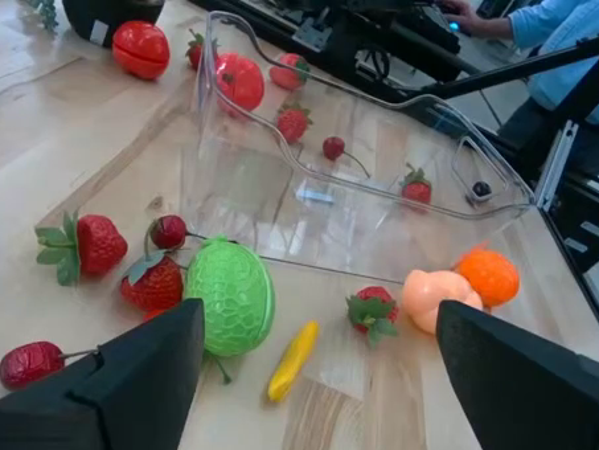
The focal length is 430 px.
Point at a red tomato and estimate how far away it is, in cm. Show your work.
Location: (140, 44)
Edge pixels: (113, 50), (168, 50)
Span in pixels = 168 − 113 = 55 px
Real span ≈ 4.4 cm
Depth = focal length × real span ÷ span in pixels = 430 × 4.4 ÷ 55 = 34.4 cm
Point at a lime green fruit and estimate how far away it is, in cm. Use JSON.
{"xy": [229, 279], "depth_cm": 20.6}
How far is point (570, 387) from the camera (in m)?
0.064
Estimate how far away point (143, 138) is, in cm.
29.5
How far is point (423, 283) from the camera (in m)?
0.279
